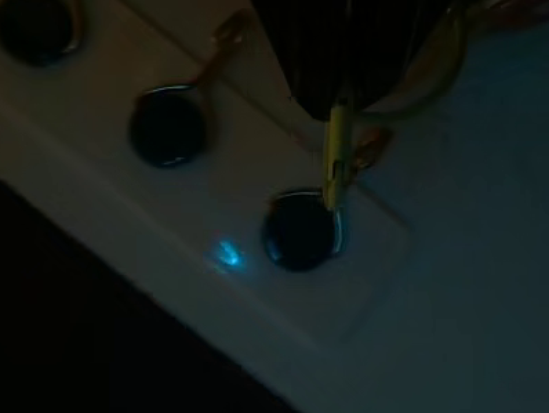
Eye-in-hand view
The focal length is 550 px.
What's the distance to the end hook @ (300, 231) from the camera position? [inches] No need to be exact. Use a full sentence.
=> The distance between the lens and the end hook @ (300, 231) is 6 inches.
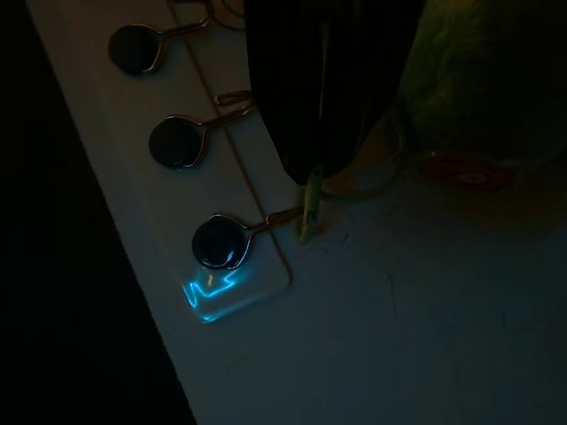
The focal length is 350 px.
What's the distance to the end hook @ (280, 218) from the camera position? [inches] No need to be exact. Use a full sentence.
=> The distance between the lens and the end hook @ (280, 218) is 5 inches.
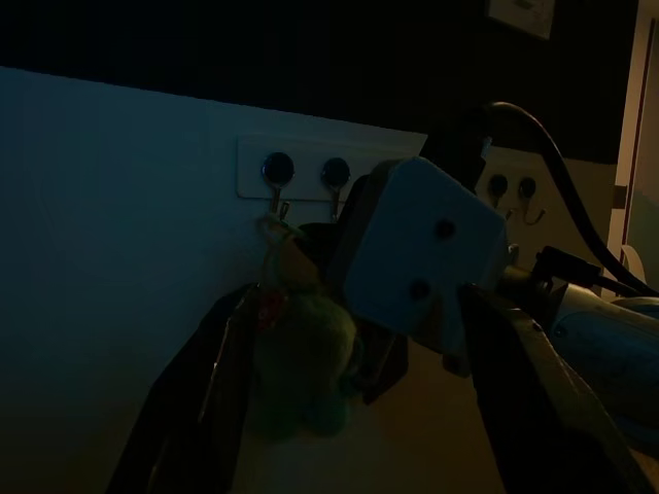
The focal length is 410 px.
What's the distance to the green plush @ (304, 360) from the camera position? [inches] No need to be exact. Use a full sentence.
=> The distance between the lens and the green plush @ (304, 360) is 9 inches.
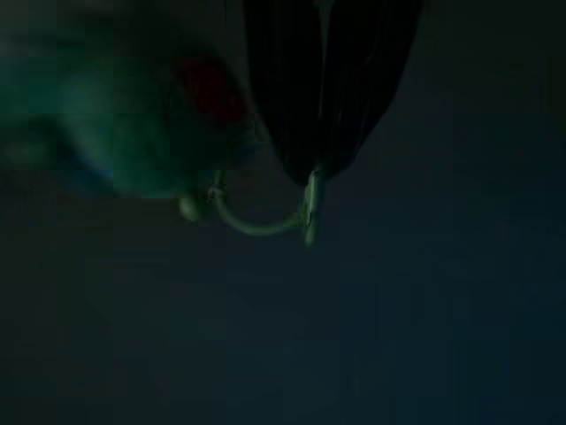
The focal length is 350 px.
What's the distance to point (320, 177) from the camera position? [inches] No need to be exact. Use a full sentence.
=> The distance between the lens and point (320, 177) is 4 inches.
